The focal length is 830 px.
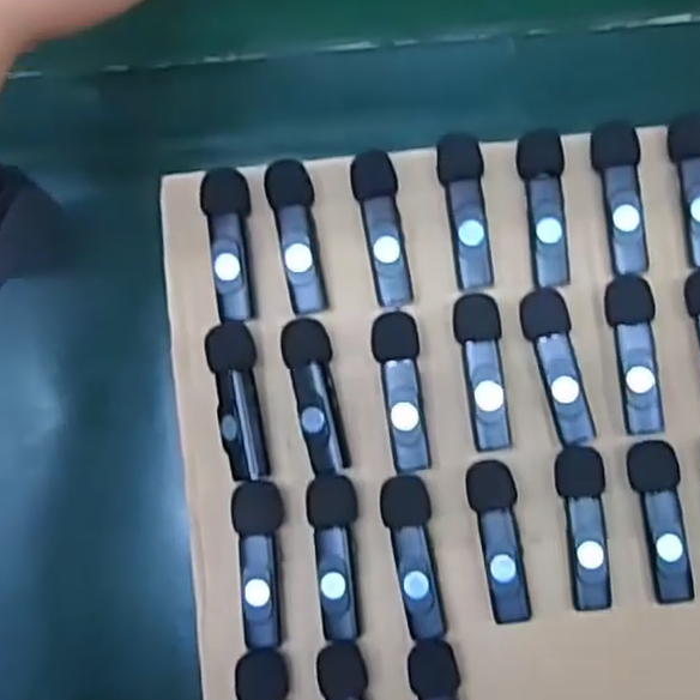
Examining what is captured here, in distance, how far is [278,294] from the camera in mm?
364

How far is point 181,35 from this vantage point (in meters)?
0.426

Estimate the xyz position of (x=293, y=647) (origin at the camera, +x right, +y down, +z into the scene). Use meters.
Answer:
(-0.022, 0.122, 0.340)

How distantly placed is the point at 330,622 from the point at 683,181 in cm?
23.1

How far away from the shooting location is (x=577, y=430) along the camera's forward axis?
0.334 meters

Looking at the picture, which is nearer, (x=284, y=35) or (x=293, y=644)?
(x=293, y=644)

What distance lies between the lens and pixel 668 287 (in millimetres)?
342

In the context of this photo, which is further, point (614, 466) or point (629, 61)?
point (629, 61)

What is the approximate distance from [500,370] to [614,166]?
0.097m

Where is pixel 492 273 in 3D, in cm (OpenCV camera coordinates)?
(6.0, -3.1, 34.5)

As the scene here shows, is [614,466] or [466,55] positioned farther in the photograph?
[466,55]

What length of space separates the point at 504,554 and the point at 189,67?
275 millimetres

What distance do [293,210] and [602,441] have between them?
162 millimetres

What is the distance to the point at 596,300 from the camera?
345mm

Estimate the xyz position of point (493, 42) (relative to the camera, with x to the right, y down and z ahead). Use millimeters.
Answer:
(71, -149, 408)

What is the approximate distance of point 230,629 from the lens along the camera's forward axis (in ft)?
1.148

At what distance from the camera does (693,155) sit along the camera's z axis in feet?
1.119

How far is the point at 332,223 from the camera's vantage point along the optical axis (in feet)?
1.175

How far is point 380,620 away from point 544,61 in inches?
10.67

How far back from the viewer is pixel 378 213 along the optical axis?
1.147 ft

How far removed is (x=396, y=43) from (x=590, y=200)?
0.134 m
